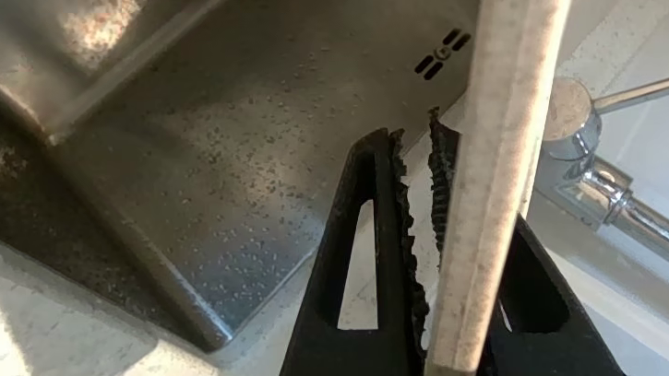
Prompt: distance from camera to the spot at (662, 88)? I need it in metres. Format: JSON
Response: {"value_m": 0.338}

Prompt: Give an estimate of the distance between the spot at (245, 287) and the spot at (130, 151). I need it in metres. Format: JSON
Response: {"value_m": 0.130}

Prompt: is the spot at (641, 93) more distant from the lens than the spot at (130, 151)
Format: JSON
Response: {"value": false}

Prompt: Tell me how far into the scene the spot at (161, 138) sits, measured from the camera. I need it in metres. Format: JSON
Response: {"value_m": 0.419}

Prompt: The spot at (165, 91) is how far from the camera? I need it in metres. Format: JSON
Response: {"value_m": 0.432}

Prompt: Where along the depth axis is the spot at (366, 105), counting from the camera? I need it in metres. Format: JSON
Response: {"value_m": 0.411}

